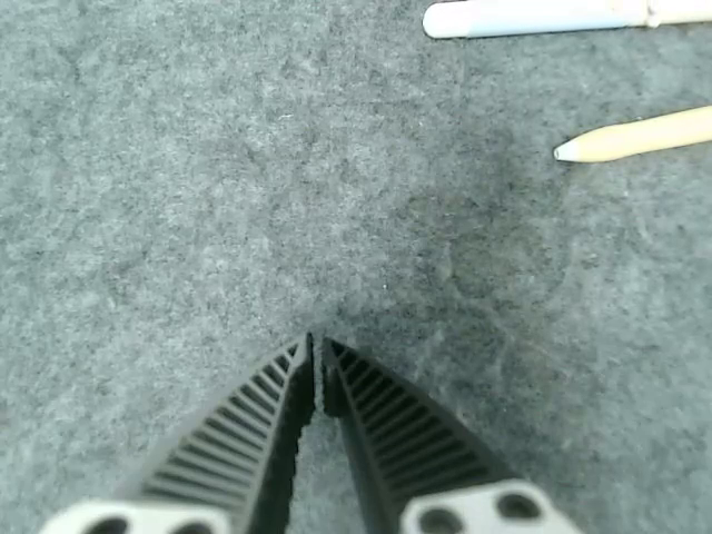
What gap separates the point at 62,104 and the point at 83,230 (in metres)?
0.038

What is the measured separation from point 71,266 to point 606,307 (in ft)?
0.491

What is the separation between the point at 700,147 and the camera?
14.4cm

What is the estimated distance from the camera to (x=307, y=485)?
13.8cm

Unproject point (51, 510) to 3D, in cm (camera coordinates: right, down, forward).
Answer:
(-8.0, 6.7, 13.7)

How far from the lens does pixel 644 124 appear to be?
0.140 m

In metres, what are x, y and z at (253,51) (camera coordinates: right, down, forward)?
(-0.026, -0.060, 0.145)

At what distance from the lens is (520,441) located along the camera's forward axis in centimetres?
13.8

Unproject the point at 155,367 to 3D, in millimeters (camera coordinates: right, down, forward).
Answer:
(-53, 29, 141)

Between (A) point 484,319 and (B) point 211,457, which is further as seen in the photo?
(A) point 484,319

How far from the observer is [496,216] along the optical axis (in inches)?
5.70

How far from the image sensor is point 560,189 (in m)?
0.145

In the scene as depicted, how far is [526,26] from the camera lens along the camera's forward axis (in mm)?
145

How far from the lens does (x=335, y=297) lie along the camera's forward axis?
0.461 feet

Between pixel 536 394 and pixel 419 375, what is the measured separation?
0.032 m

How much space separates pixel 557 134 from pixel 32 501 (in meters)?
0.177

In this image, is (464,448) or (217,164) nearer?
(464,448)

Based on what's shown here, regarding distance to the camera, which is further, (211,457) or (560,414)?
(560,414)

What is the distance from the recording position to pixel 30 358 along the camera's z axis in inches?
5.58

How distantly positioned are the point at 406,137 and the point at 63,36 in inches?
4.11

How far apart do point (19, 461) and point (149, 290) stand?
0.187 feet
